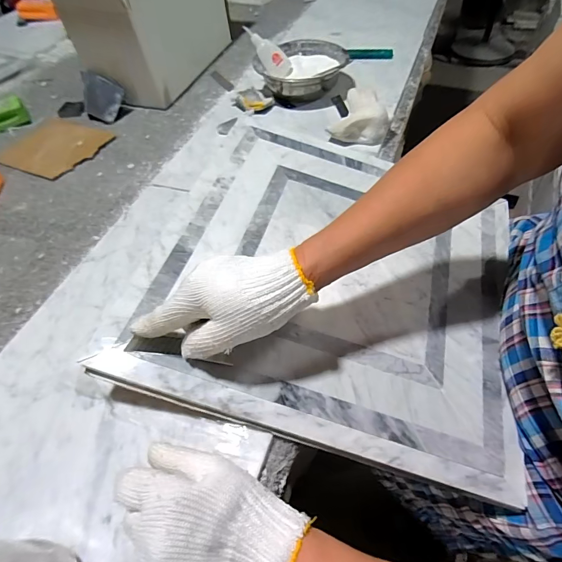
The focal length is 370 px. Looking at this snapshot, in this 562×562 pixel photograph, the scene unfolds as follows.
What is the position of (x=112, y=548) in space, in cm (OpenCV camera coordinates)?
(-12.6, 20.1, 27.1)

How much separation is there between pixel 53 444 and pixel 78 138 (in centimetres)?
55.9

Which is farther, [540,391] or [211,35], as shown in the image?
[211,35]

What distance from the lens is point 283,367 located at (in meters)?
0.334

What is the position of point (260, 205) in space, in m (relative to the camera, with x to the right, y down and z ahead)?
(-0.023, -0.088, 0.445)

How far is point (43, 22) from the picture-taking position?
44.74 inches

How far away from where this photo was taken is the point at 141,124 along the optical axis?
71.5cm

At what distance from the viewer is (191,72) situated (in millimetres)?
932

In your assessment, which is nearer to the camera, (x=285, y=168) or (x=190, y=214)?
(x=190, y=214)

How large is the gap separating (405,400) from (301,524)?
0.485 feet

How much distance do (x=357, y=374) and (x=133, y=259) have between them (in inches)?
12.00

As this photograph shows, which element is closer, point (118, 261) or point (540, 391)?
point (540, 391)

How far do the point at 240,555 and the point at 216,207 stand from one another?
0.339m

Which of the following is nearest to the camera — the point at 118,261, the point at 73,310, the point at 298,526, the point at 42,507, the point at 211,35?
the point at 298,526

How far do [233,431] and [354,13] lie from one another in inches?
40.82

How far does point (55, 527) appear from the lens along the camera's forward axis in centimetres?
28.5

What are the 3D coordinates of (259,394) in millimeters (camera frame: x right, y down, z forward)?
(-18, 99, 317)

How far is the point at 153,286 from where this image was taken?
1.205 ft

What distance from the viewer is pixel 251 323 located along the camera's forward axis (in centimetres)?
27.7

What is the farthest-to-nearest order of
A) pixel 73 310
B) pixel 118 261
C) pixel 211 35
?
pixel 211 35
pixel 118 261
pixel 73 310

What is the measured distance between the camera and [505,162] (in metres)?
0.283

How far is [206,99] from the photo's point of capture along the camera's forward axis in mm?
744

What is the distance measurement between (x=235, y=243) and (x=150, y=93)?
0.527 m
